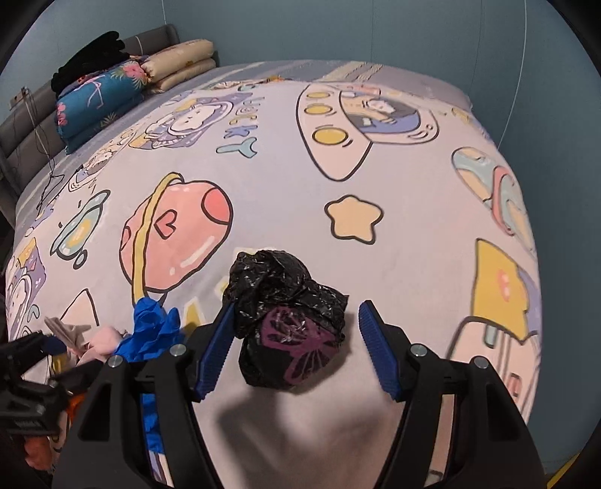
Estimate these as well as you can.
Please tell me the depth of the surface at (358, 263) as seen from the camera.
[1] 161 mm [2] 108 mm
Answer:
1
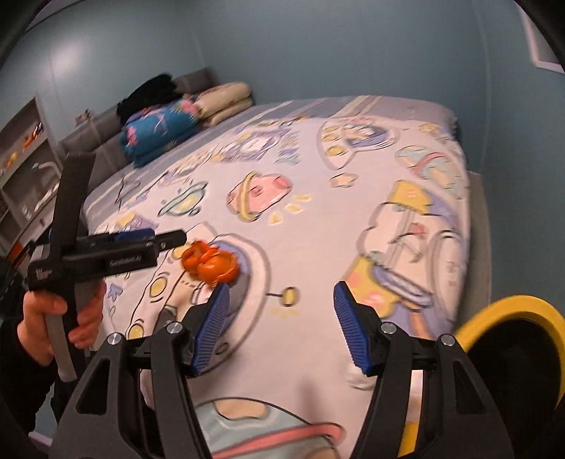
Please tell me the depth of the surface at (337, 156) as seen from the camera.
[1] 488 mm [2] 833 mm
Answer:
1
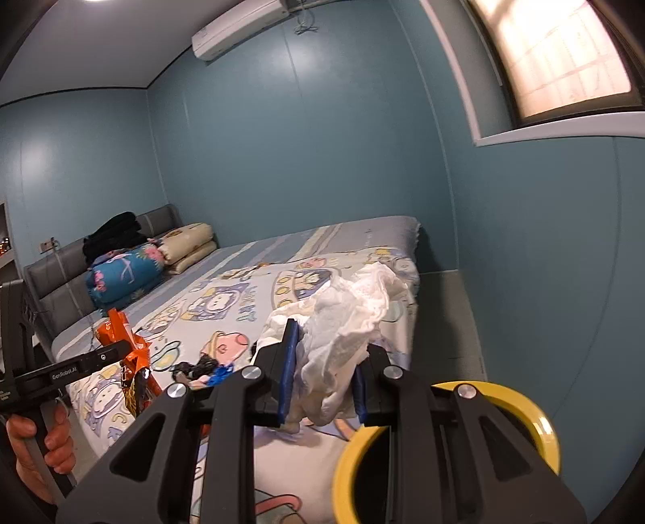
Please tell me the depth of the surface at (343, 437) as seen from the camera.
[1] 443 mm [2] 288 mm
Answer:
2
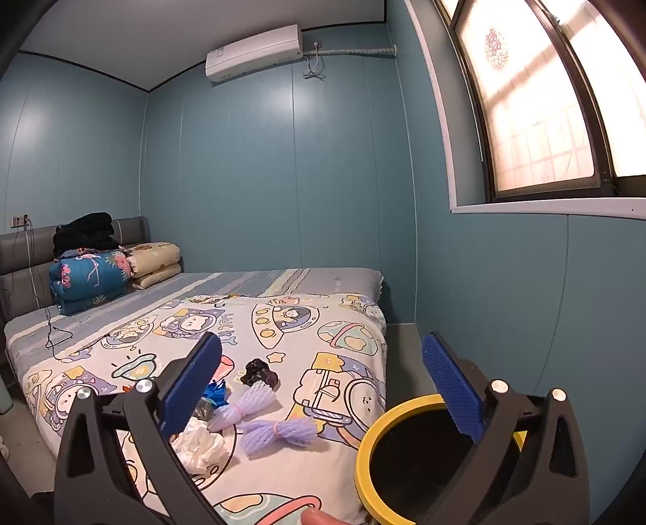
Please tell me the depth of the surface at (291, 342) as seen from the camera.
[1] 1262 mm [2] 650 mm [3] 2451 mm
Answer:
2
